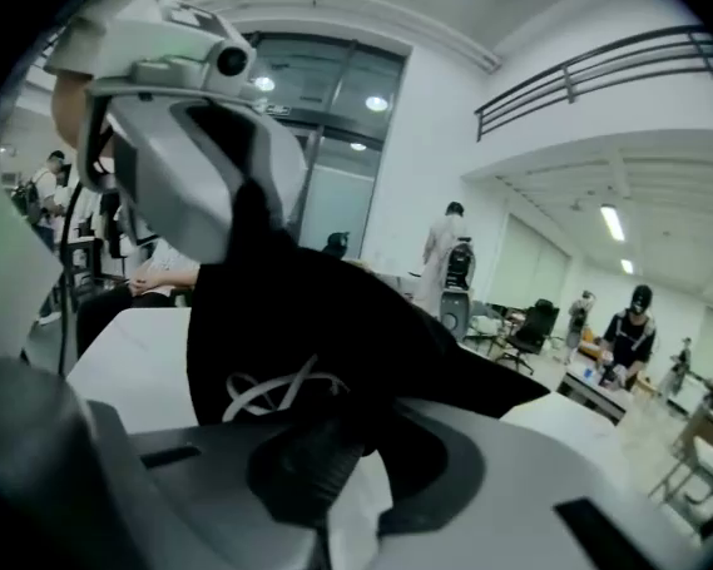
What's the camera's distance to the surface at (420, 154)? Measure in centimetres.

225.2

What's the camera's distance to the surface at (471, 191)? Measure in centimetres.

245.7

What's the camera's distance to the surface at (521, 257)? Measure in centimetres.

305.6

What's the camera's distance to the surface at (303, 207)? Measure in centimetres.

248.3

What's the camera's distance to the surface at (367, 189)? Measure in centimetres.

259.2

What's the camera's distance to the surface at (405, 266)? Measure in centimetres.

256.4

